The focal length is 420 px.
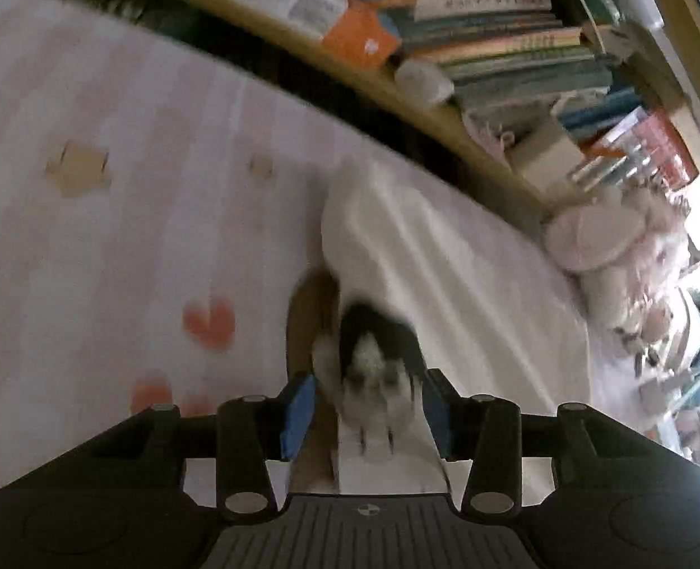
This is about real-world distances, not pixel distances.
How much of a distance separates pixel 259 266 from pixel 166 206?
2.26 inches

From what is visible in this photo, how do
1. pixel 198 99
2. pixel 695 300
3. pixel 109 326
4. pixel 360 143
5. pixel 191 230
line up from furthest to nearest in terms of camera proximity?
pixel 695 300
pixel 360 143
pixel 198 99
pixel 191 230
pixel 109 326

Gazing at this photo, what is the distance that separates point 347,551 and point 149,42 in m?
0.324

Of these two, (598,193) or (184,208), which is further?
(598,193)

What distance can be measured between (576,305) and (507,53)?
31.1 cm

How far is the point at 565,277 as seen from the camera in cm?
48.6

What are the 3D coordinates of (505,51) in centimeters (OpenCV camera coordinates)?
(16.2, -24.6, 37.1)

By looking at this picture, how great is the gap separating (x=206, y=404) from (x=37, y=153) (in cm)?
14.9

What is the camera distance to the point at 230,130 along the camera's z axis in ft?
0.820

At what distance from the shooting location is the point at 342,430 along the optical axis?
0.564 feet

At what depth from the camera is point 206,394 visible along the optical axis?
6.39 inches

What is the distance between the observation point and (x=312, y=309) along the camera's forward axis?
0.721ft

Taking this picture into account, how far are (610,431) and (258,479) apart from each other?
2.88 inches

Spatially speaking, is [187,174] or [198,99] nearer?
[187,174]

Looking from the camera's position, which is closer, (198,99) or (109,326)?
(109,326)

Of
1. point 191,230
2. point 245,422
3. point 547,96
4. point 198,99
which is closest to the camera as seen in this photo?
point 245,422

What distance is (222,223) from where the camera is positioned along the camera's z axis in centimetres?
21.2

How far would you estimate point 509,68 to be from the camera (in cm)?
38.6

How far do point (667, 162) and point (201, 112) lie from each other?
0.614 meters

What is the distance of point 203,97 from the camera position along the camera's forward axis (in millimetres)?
250

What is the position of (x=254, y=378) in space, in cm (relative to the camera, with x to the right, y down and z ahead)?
(-4.2, 4.2, 18.0)

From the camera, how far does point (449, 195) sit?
1.282 feet

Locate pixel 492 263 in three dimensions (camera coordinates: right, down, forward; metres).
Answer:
(0.132, -0.019, 0.374)
